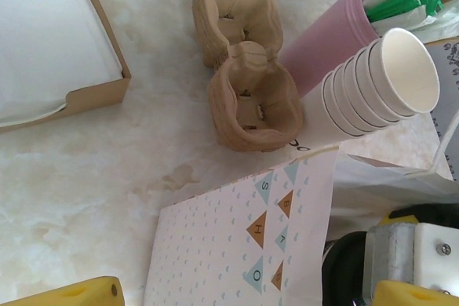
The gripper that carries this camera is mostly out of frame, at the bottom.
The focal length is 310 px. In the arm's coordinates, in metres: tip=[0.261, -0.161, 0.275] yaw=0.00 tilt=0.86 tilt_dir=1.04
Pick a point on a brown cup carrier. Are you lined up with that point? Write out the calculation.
Brown cup carrier: pixel (255, 104)
Where the gripper would land if it went straight down: (117, 271)
Error right in the image ≈ 0.138 m
Error up in the image ≈ 0.205 m
Image right, in the arm's axes = (cos(yaw), sin(yaw)) = (cos(0.00), sin(0.00)) = (1.000, 0.000)
Image up, in the arm's axes = (-sin(yaw), cos(yaw)) = (0.000, 1.000)
Move = error right × image right + error up × image up = 0.138 × (1.000, 0.000) + 0.205 × (0.000, 1.000) = (0.138, 0.205) m
Goal = tip + move = (0.261, -0.161) + (0.138, 0.205) = (0.399, 0.044) m
Distance to move = √(0.138² + 0.205²) = 0.247 m
Lined up (within 0.02 m)? 0.247 ≥ 0.02, so no
